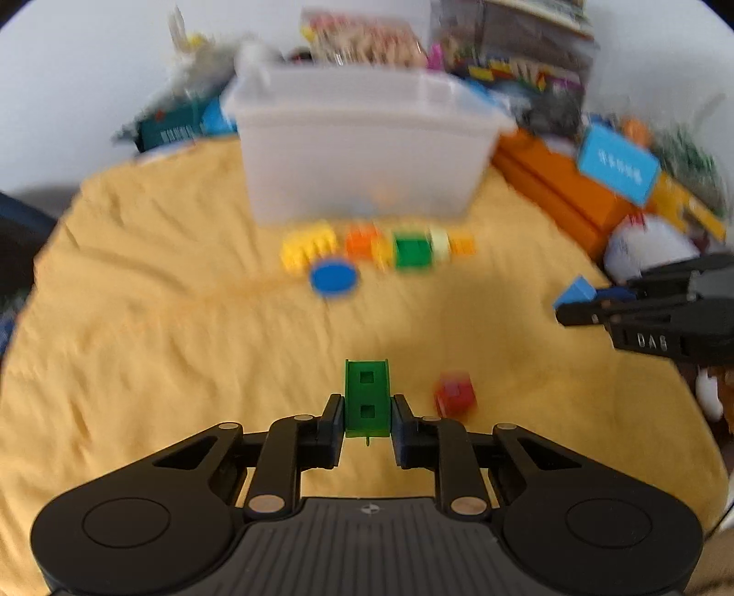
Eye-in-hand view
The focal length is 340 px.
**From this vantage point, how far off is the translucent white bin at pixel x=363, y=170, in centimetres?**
Approx. 29.4 cm

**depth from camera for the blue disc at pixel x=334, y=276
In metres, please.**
Approx. 0.274 m

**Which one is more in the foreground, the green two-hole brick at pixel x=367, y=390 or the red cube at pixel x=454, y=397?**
The green two-hole brick

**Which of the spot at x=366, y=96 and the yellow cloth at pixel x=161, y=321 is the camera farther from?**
The spot at x=366, y=96

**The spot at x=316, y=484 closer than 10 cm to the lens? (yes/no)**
No

